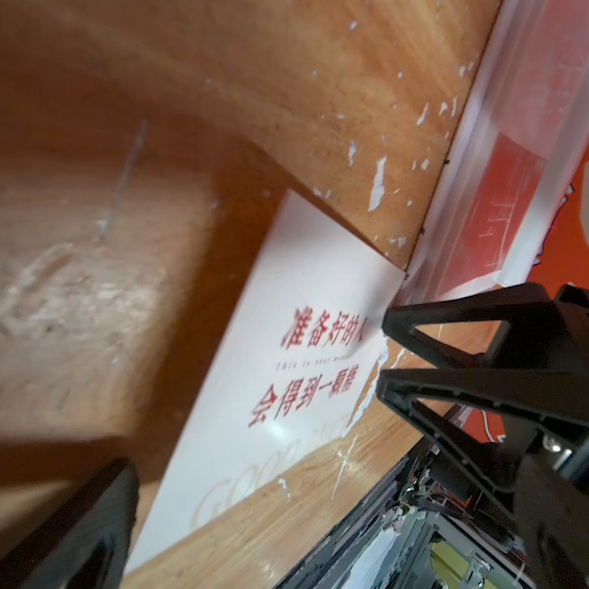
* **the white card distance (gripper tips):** 0.053 m
